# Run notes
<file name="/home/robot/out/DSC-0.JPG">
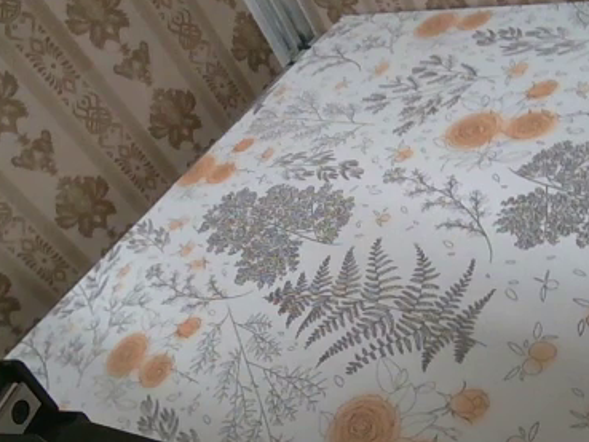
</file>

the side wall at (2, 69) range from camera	58.7 cm.
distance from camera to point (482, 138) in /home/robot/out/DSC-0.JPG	44.8 cm.
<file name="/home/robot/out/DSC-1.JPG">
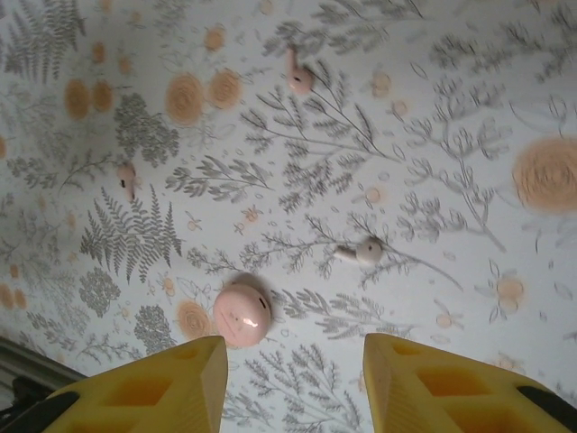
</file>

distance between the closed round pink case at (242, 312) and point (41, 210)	31.2 cm.
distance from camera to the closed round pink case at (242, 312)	26.6 cm.
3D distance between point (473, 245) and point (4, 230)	56.0 cm.
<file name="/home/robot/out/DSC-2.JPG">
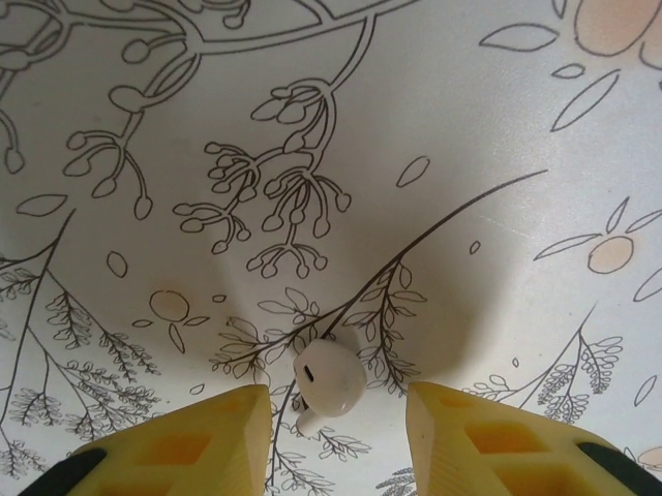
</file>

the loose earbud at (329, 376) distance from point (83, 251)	5.7 cm.
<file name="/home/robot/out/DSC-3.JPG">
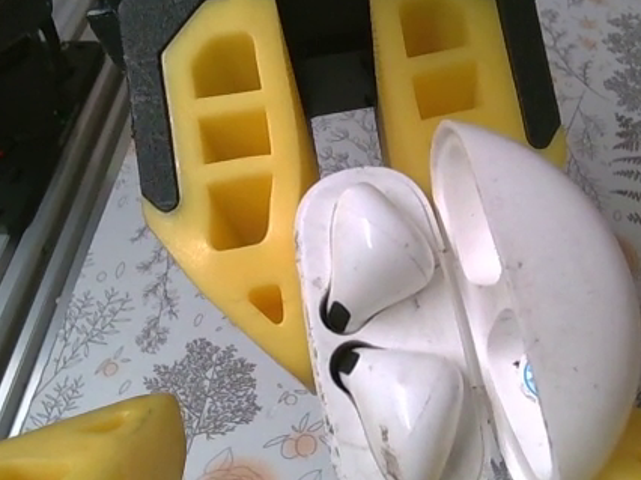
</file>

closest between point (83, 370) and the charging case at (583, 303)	The charging case at (583, 303).
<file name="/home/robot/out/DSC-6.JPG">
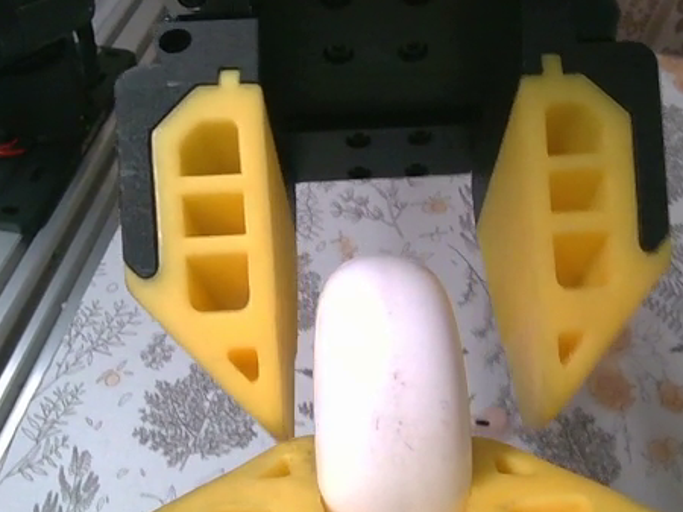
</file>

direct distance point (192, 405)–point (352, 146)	22.3 cm.
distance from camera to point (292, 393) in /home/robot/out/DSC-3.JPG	31.3 cm.
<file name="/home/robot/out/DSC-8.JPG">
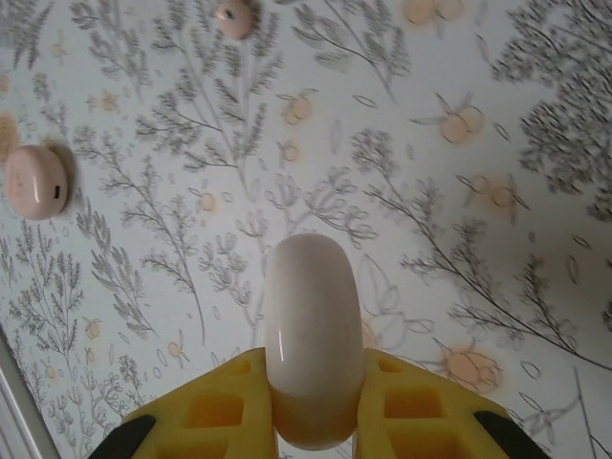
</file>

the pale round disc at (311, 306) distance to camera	7.1 cm.
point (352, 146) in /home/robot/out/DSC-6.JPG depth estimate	15.0 cm.
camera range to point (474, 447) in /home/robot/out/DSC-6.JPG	8.5 cm.
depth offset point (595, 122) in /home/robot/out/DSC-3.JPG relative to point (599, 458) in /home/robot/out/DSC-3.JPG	36.2 cm.
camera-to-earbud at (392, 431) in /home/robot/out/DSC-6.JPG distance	6.9 cm.
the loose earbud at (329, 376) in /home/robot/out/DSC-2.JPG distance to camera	8.5 cm.
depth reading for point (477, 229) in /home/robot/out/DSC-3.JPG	7.3 cm.
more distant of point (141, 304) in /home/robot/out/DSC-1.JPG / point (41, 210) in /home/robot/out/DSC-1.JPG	Point (41, 210) in /home/robot/out/DSC-1.JPG.
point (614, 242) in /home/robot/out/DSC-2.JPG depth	7.4 cm.
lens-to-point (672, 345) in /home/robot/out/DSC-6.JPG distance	36.5 cm.
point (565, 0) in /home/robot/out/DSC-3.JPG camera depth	52.4 cm.
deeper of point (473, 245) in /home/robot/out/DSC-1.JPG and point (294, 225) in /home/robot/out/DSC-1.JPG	Point (294, 225) in /home/robot/out/DSC-1.JPG.
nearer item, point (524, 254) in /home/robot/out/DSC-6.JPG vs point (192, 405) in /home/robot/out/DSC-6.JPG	Point (524, 254) in /home/robot/out/DSC-6.JPG.
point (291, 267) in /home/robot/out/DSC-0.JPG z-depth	44.7 cm.
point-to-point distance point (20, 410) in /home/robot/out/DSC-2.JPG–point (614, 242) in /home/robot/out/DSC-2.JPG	15.3 cm.
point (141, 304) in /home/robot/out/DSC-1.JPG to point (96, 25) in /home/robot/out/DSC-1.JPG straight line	26.9 cm.
